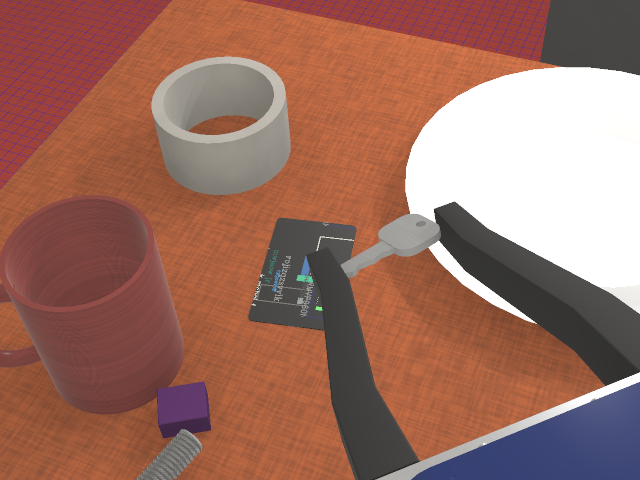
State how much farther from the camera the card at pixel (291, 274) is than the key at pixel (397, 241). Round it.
Around 22 cm, I think.
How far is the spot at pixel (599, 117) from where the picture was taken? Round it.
Estimated at 63 cm.
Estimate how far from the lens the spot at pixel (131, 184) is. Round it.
Roughly 62 cm from the viewpoint.
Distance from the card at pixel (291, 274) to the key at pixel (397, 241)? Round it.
About 22 cm.
